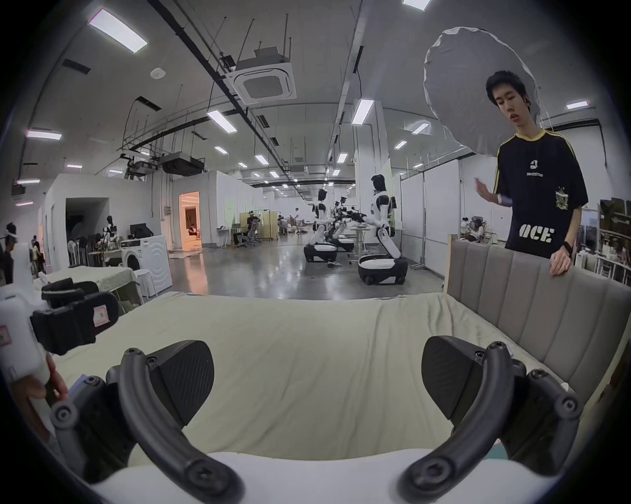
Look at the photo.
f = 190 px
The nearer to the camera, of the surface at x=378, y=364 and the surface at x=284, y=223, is the surface at x=378, y=364.
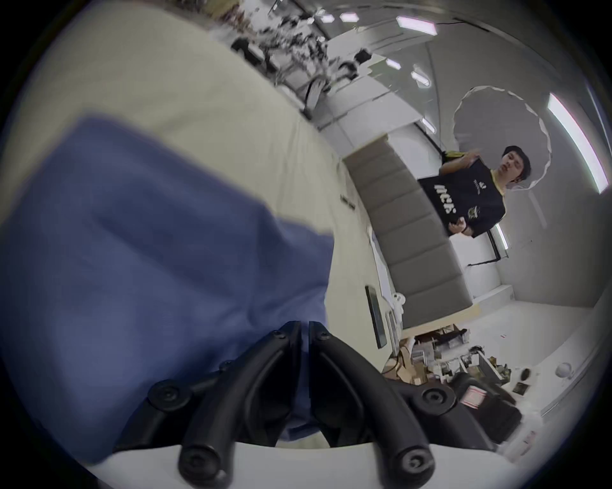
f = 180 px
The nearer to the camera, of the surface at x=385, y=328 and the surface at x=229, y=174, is the surface at x=229, y=174.
